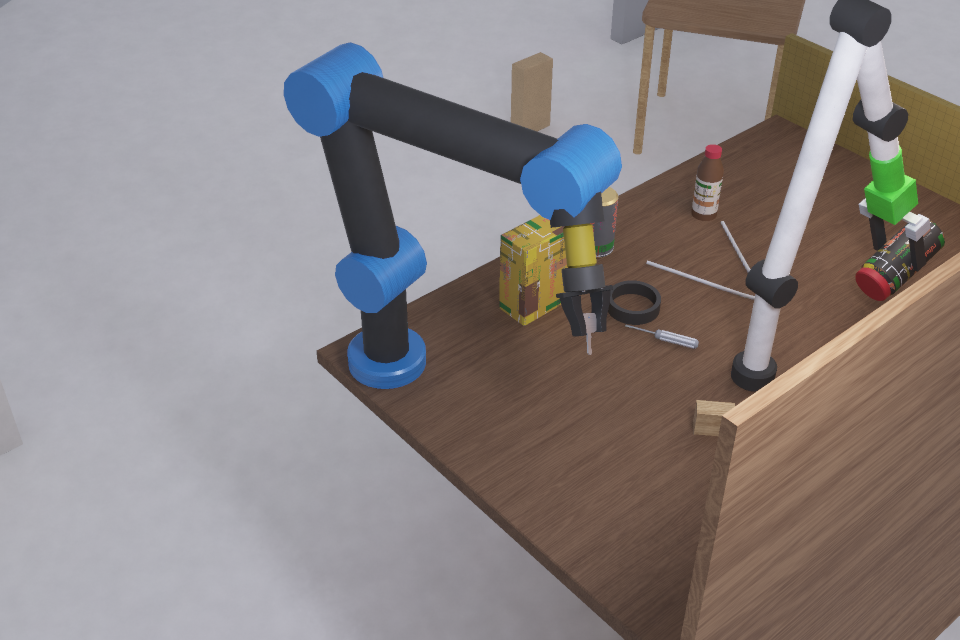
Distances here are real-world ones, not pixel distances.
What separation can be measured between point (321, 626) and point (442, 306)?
740mm

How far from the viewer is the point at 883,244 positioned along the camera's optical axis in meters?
1.970

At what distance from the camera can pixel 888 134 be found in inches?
67.49

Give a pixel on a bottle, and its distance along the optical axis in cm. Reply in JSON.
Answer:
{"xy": [708, 185], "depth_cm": 218.4}

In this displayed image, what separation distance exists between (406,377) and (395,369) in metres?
0.023

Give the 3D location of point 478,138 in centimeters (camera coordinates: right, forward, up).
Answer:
(-0.2, 157.2, 24.2)

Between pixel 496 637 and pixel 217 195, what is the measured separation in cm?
174.5

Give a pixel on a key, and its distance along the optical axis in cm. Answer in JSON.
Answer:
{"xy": [589, 328], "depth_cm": 160.1}

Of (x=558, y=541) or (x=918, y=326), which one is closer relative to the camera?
(x=918, y=326)

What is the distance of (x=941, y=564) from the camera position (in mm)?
2034

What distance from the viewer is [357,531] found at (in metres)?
2.519

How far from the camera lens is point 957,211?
226.2 cm

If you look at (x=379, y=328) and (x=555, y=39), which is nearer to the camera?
(x=379, y=328)

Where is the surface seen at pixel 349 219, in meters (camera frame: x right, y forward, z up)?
(-0.190, 1.719, 0.147)

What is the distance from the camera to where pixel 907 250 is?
6.308 feet

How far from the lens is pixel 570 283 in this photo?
5.177 ft

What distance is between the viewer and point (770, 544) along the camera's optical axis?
55.36 inches

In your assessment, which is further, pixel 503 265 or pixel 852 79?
pixel 503 265

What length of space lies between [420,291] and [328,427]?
54.7 centimetres
